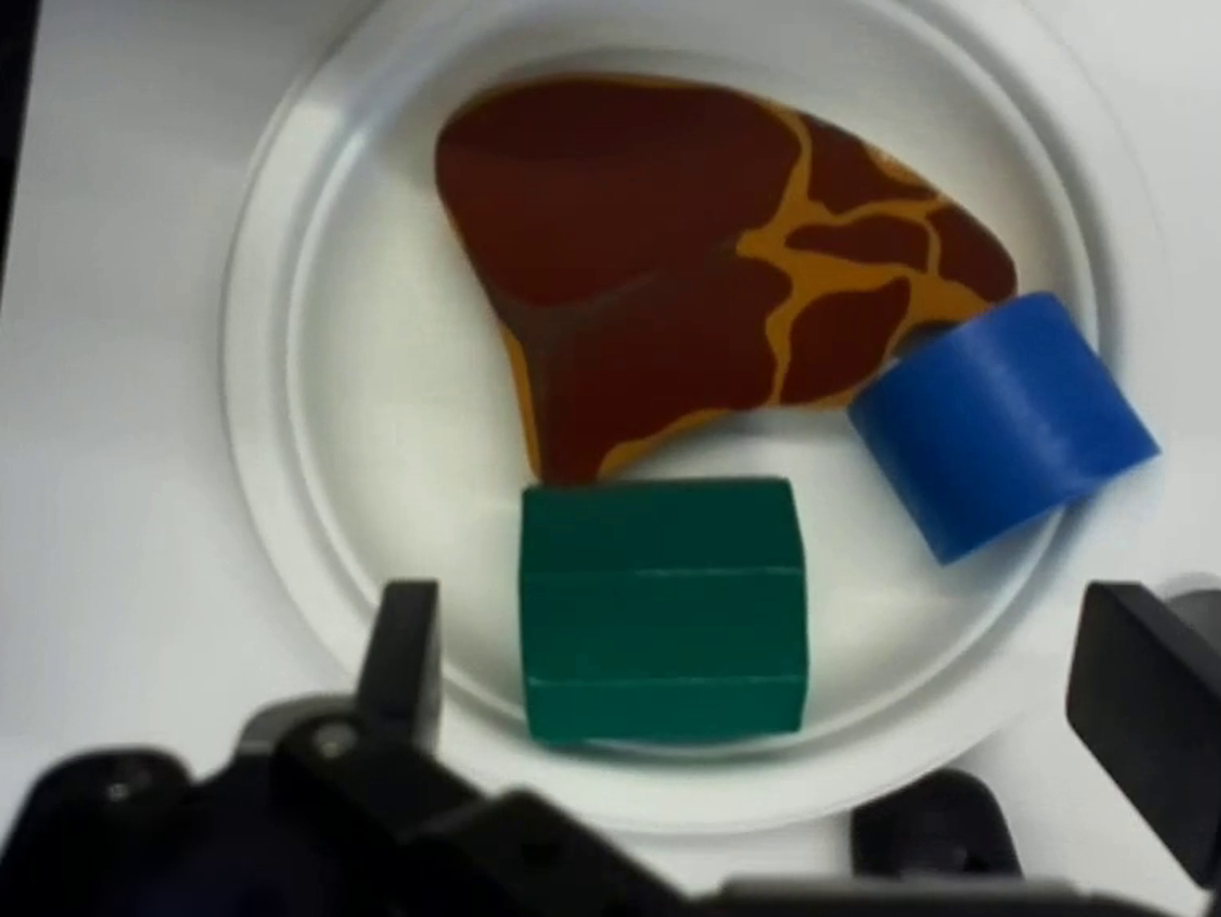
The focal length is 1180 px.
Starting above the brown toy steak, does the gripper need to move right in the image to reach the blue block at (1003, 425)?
yes
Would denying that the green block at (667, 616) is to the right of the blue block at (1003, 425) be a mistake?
no
